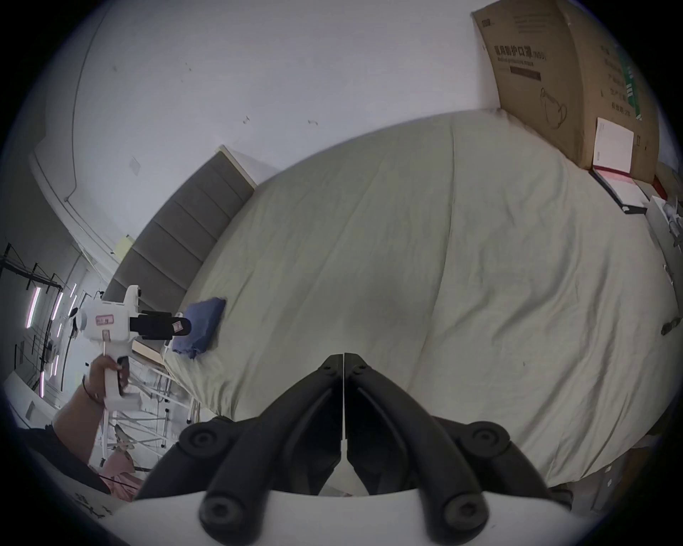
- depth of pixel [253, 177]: 1194 millimetres
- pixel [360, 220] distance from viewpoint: 434 millimetres
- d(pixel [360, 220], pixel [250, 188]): 1072 millimetres
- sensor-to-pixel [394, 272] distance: 317 millimetres
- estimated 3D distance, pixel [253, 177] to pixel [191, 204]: 512 millimetres
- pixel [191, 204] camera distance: 816 millimetres
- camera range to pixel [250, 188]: 1172 millimetres
